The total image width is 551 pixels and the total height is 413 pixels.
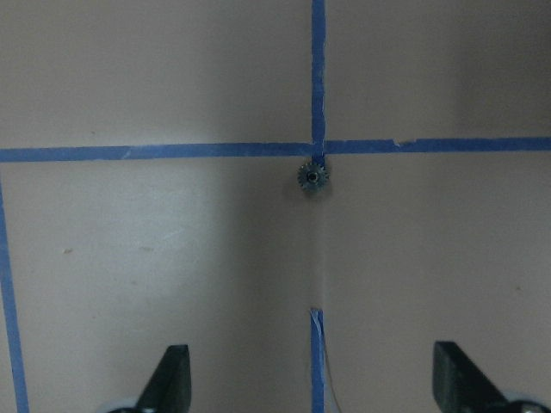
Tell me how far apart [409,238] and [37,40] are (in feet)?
0.993

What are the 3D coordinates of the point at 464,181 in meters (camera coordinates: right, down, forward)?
(0.135, -0.017, 0.290)

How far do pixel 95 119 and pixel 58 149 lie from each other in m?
0.037

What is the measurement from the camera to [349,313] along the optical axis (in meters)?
0.308

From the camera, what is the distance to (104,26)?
10.88 inches

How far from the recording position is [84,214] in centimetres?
29.9

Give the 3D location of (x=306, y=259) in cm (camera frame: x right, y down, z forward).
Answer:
(2.0, 4.1, 30.1)

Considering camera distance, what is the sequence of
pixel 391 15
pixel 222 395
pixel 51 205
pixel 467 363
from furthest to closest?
pixel 222 395, pixel 51 205, pixel 391 15, pixel 467 363

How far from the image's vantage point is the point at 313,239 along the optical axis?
0.299 m

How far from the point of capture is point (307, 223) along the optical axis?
297 mm

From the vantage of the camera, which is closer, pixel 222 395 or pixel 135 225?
pixel 135 225

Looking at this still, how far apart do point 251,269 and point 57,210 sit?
153 millimetres

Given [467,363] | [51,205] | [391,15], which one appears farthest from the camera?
[51,205]

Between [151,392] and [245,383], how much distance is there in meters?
0.225

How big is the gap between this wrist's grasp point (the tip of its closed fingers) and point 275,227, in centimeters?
14.4

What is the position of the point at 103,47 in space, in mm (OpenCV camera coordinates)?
(-123, -111, 279)

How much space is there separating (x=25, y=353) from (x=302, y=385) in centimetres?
22.4

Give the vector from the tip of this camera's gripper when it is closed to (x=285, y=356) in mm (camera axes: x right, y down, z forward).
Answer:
(-7, 61, 154)

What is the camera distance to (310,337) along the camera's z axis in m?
0.312

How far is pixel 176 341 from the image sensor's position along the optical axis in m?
0.314

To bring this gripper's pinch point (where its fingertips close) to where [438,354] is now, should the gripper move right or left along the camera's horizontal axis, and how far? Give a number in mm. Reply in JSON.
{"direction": "right", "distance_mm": 44}

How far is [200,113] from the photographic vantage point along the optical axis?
28.5 cm

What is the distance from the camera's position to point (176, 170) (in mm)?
292

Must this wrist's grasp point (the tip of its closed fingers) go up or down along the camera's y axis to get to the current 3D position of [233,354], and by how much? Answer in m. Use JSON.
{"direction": "down", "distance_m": 0.060}

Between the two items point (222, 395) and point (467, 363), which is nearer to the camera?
point (467, 363)

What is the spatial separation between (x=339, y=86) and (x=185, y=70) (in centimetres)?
10.9
